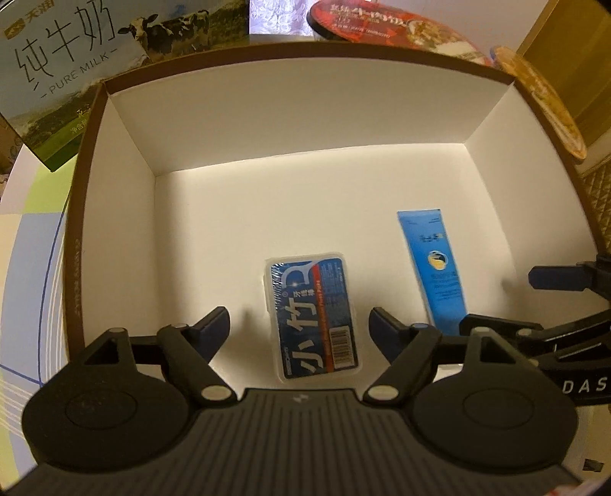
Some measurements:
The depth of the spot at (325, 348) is 17.3cm.
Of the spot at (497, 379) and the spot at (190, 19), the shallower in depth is the spot at (497, 379).
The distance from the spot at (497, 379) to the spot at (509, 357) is 1.9cm.
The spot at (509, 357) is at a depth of 6.9cm.
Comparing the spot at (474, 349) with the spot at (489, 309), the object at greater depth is the spot at (489, 309).
